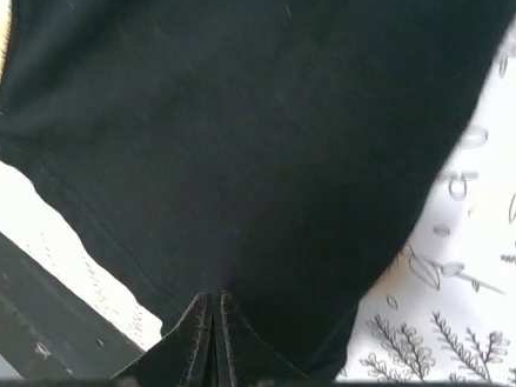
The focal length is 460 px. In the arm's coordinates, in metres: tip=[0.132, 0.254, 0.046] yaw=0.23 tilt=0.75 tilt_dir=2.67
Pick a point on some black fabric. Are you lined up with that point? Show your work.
Black fabric: pixel (239, 124)
Where the gripper would land if lowered straight down: (248, 278)
Error right in the picture ≈ -0.010 m
Error up in the picture ≈ 0.052 m
Picture right, in the arm's axes = (cos(yaw), sin(yaw)) = (cos(0.23), sin(0.23)) = (0.974, 0.228)
Picture up, in the arm's axes = (-sin(yaw), cos(yaw)) = (-0.228, 0.974)
Move = error right × picture right + error up × picture up = -0.010 × (0.974, 0.228) + 0.052 × (-0.228, 0.974) = (-0.022, 0.048) m
Goal = tip + move = (0.132, 0.254) + (-0.022, 0.048) = (0.110, 0.302) m
Length of the move = √((-0.022)² + 0.048²) = 0.053 m
Lined up (within 0.02 m)? 0.053 ≥ 0.02, so no
